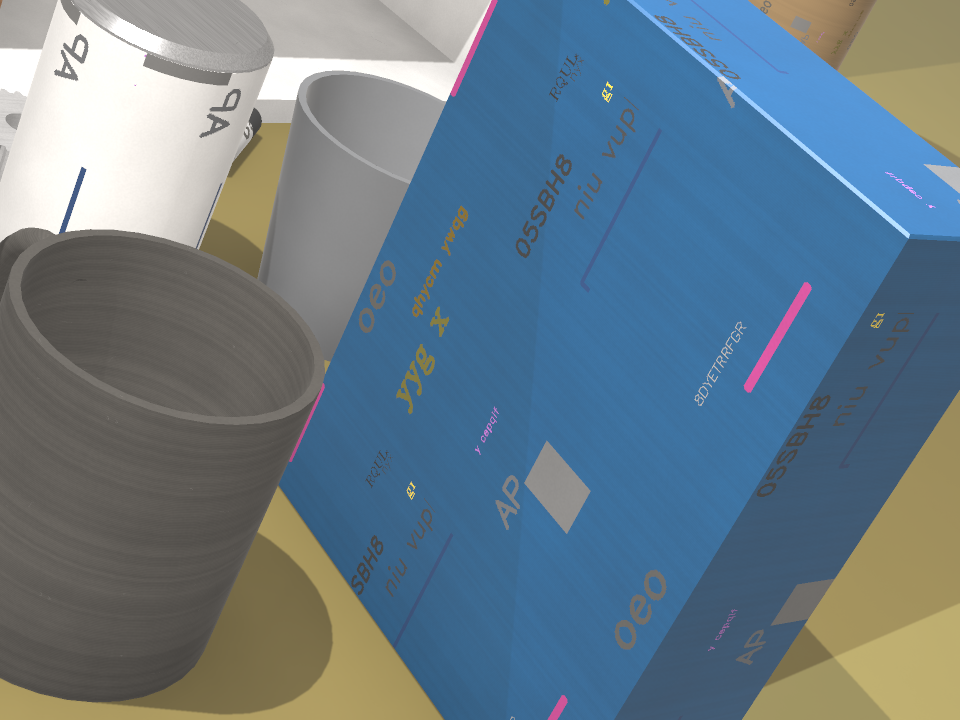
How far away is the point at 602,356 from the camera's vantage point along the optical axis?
1.563 feet

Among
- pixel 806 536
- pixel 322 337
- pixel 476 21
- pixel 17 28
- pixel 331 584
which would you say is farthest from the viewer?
pixel 476 21

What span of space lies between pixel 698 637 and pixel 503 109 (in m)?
0.16

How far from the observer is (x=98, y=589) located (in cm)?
45.5

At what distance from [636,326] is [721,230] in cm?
3.8

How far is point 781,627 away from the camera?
496 millimetres

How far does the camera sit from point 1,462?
447 millimetres

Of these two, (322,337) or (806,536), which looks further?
(322,337)

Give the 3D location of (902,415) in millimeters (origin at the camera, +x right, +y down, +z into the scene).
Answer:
(108, 14, 455)

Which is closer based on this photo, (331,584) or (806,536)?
(806,536)

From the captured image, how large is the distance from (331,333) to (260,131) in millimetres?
184

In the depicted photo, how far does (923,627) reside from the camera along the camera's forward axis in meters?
0.69

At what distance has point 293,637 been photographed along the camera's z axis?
533mm

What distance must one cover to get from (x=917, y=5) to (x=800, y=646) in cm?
107.4

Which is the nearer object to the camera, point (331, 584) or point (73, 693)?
point (73, 693)

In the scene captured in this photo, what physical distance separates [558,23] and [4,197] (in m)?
0.23

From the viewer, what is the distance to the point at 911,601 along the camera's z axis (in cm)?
70.2

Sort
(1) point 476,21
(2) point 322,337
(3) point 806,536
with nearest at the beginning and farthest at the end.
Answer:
1. (3) point 806,536
2. (2) point 322,337
3. (1) point 476,21

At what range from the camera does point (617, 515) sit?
47.3 centimetres

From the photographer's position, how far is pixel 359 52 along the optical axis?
2.987ft

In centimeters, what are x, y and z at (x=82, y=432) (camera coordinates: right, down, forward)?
(-9.7, 1.8, 43.2)

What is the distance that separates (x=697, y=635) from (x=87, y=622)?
0.16 m

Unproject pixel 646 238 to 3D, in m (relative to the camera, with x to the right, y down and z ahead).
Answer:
(0.044, -0.032, 0.464)
